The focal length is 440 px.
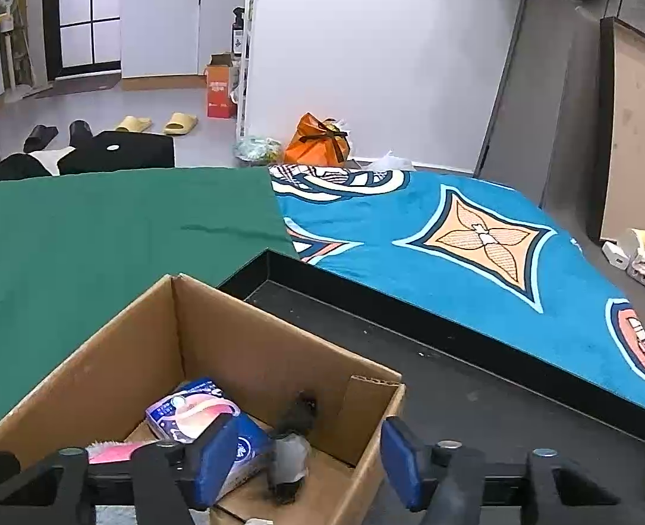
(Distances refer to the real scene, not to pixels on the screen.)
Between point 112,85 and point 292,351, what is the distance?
9.541 ft

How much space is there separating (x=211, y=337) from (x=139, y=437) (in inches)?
3.31

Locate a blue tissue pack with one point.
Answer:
(201,413)

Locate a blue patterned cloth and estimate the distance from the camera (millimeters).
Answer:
(474, 246), 521 millimeters

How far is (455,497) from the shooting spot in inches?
2.67

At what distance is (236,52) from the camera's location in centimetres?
169.0

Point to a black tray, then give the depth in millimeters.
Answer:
(504, 395), 334 millimeters

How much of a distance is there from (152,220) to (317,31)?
115.2cm

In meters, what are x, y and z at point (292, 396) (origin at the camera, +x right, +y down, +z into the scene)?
(-0.018, 0.080, 0.256)

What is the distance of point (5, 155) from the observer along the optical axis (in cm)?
170.4

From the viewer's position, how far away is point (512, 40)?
1.402 m

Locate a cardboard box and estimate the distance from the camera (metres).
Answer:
[106,365], 0.219 metres

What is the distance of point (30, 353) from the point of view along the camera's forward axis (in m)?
0.323

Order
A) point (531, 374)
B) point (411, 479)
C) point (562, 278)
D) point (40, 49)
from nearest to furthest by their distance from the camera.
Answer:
1. point (411, 479)
2. point (531, 374)
3. point (562, 278)
4. point (40, 49)

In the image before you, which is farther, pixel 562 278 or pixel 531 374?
pixel 562 278

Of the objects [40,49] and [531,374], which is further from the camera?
[40,49]

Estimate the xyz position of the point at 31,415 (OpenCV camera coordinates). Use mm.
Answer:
(-142, 70, 171)

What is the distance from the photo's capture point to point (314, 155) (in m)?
1.390

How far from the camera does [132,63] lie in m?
2.356

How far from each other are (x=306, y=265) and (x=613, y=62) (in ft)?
2.145

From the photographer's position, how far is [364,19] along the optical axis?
1.346m
